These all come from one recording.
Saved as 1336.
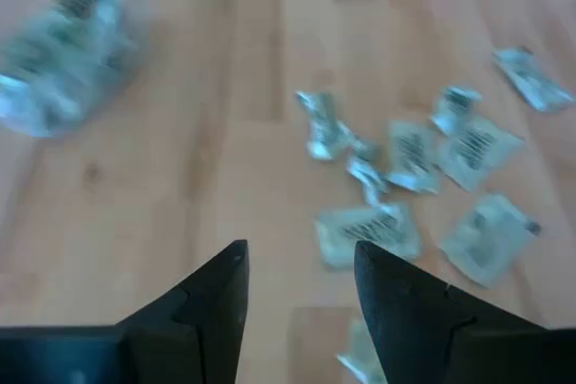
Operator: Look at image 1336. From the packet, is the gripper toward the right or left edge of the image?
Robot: Left
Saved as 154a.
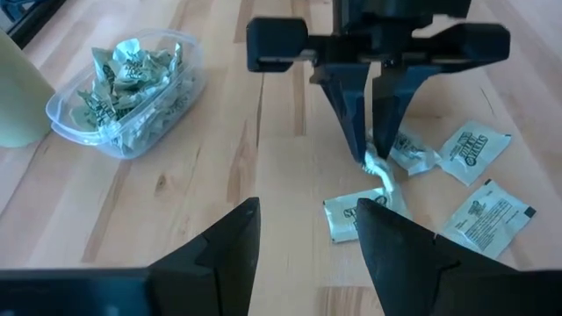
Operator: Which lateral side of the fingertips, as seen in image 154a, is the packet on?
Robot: Right
